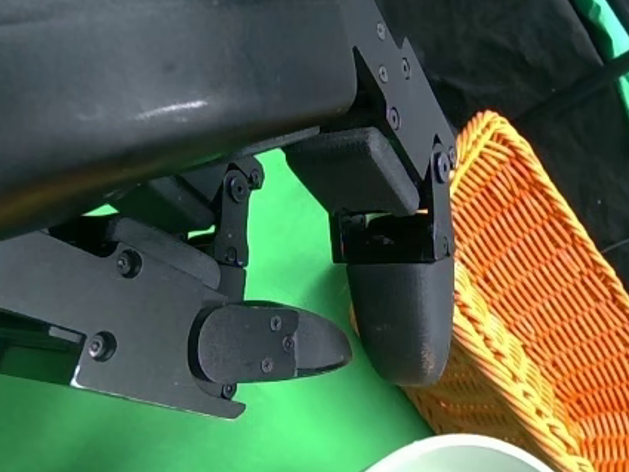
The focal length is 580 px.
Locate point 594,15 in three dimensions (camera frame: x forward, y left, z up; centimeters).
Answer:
(73.5, -36.2, 28.6)

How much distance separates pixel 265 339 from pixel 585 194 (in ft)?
2.659

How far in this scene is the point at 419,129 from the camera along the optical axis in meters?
0.123

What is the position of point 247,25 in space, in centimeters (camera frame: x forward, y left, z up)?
(7.0, 0.8, 2.4)

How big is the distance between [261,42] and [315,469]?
237 millimetres

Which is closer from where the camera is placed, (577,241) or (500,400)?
(500,400)

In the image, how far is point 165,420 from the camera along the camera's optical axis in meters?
0.233

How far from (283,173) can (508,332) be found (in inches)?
8.31

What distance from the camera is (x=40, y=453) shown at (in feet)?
0.657

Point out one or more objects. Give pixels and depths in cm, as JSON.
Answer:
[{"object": "basket", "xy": [582, 360], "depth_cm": 42.1}]

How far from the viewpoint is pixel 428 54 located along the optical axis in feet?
2.649

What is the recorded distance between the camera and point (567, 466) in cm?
25.4

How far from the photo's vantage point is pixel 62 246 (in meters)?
0.081

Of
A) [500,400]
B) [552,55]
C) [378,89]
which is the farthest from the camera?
[552,55]

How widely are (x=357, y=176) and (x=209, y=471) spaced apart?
168 millimetres

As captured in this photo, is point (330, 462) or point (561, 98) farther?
point (561, 98)

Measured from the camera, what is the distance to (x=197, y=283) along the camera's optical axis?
0.333ft

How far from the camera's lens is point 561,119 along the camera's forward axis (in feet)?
2.554
